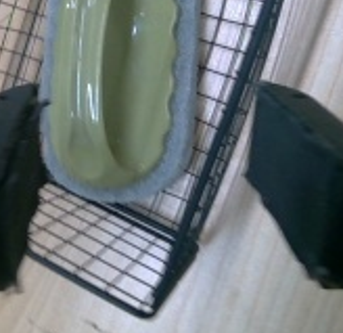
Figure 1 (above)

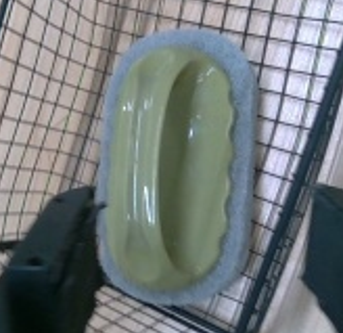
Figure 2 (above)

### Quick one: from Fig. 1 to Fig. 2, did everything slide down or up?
down

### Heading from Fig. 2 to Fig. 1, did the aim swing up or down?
down

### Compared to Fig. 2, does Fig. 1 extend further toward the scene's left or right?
right

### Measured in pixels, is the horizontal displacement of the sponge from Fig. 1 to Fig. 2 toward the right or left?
right

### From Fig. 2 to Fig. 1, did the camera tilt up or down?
down

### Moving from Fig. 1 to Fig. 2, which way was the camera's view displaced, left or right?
left

